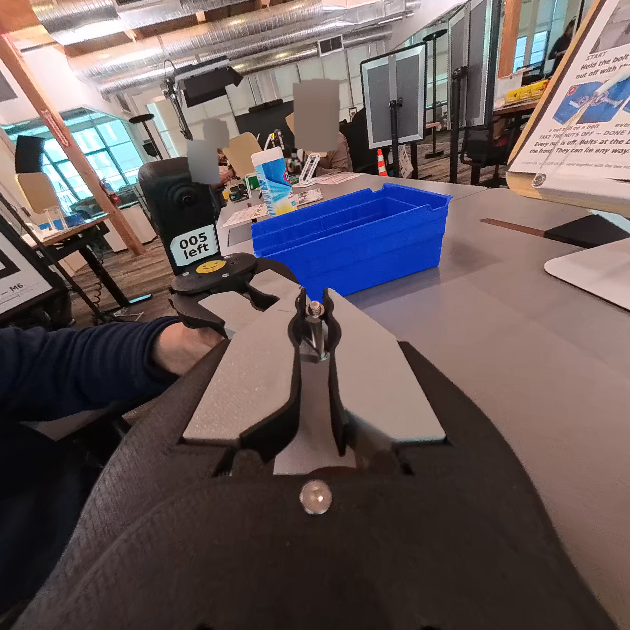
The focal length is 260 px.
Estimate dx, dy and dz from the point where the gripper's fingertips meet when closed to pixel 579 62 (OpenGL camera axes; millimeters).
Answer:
(262, 235, -108)

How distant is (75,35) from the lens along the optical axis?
3.04 metres

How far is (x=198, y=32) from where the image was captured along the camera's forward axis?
4246mm

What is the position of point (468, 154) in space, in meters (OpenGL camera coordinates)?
(1.519, 1.591, -2.612)

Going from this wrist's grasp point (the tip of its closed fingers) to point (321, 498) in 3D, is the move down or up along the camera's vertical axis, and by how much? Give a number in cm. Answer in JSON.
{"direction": "down", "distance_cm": 5.0}

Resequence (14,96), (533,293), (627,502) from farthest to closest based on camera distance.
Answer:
(14,96)
(533,293)
(627,502)

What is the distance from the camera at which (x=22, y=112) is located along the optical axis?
3.97 metres

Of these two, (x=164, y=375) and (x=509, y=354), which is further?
(x=164, y=375)

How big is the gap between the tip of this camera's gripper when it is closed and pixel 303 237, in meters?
0.41

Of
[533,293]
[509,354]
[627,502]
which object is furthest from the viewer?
[533,293]

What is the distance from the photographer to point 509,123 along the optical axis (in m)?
2.33

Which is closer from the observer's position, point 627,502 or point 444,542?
point 444,542

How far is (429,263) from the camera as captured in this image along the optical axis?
0.41m

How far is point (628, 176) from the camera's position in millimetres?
211

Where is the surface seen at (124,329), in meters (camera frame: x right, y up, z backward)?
(-0.244, -0.019, -0.338)

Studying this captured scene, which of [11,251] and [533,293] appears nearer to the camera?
[533,293]

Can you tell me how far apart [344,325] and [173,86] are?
1.76 meters

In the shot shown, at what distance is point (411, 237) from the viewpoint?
0.37m

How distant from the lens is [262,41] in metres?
4.79

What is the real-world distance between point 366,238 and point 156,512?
0.35 m

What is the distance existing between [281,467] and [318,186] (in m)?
1.38

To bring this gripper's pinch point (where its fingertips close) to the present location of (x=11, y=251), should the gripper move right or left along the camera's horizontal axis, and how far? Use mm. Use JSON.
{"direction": "left", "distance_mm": 744}

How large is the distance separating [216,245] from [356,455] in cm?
21.7

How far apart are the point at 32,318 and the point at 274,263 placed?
1.86m

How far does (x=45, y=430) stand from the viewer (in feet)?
1.27

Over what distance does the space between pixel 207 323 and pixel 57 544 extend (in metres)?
0.26

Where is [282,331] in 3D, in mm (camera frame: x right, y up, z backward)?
(-12, -6, -100)
